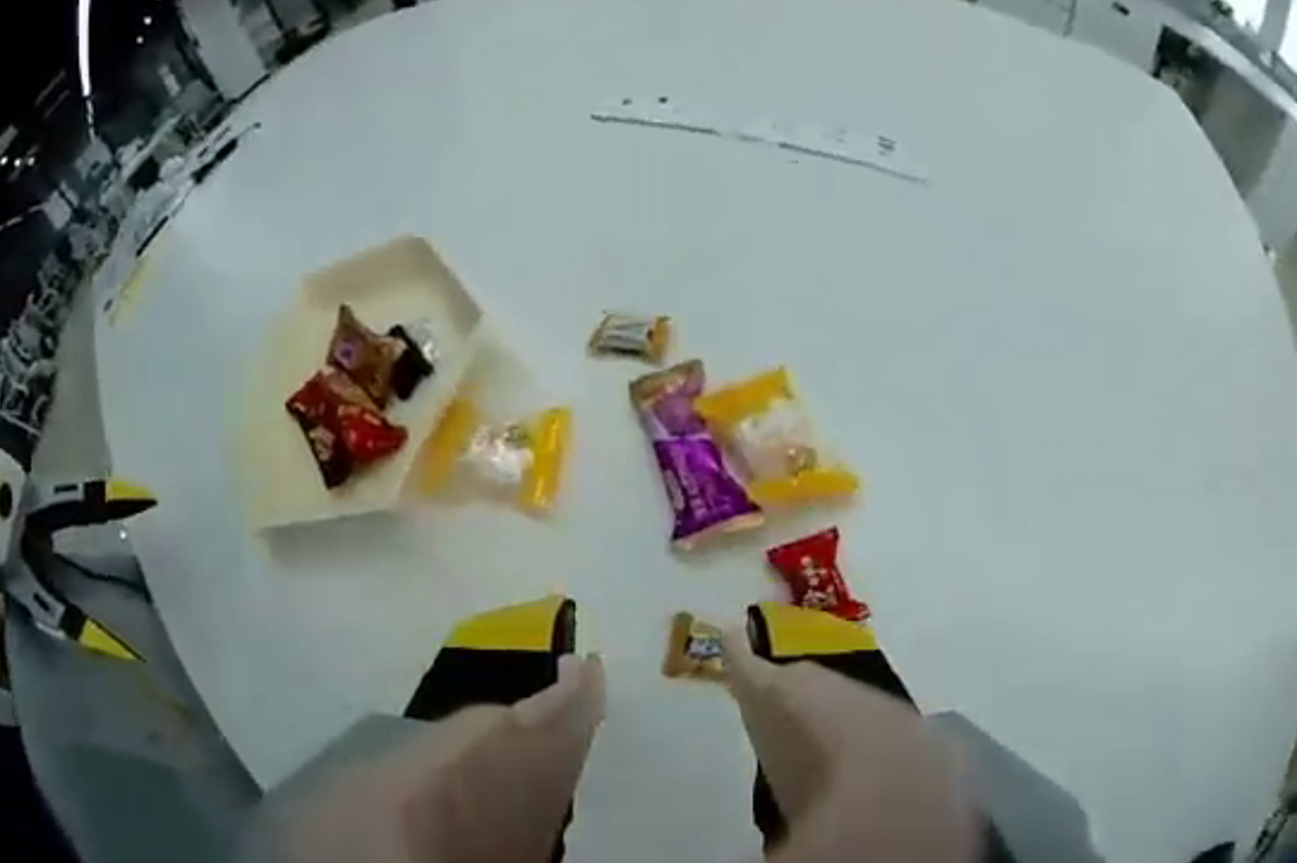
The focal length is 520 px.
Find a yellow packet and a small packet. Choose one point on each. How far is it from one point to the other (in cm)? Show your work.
Yellow packet: at (507, 454), depth ≈ 23.0 cm
Small packet: at (629, 334), depth ≈ 26.5 cm
Difference in the image plane ≈ 8.0 cm
Depth difference = 26.5 − 23.0 = 3.5 cm
Distance = √(difference in the image plane² + depth difference²) = √(8.0² + 3.5²) = 8.7 cm
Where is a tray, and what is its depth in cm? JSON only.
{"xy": [274, 468], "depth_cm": 26.4}
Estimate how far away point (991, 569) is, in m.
0.183
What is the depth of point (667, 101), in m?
0.406
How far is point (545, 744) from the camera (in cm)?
7.0
